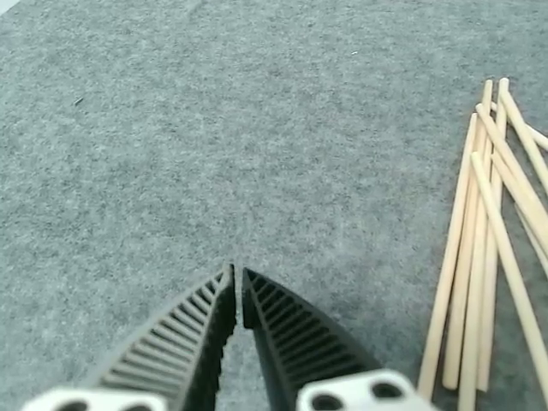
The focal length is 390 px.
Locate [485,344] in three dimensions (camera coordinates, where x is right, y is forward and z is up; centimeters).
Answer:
(8.2, 14.9, -5.2)

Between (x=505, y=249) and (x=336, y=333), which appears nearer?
(x=336, y=333)

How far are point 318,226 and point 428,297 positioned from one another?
57mm

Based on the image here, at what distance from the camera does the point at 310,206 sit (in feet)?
0.628

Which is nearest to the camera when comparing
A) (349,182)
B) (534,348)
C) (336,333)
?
(336,333)

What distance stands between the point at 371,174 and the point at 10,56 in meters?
0.274

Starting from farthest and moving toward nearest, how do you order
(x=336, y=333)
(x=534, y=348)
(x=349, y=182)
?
(x=349, y=182) > (x=534, y=348) > (x=336, y=333)

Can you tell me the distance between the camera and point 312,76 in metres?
0.235

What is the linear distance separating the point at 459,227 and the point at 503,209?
0.025 metres

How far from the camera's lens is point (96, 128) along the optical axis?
23.7 centimetres

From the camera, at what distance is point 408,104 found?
8.45 inches

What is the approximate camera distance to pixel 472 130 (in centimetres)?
19.9

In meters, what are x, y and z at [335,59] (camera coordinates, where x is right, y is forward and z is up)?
(0.039, 0.239, 0.091)

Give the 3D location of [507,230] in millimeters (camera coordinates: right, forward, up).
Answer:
(105, 174, -10)

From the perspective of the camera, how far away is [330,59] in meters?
0.240

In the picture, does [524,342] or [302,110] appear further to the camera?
[302,110]

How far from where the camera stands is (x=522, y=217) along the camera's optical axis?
17.3 centimetres

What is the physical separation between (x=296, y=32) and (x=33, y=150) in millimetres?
181

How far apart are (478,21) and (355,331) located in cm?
20.3

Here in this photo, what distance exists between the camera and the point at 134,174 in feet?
0.709

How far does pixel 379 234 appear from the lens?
18.0cm

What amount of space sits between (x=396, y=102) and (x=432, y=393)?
0.147m
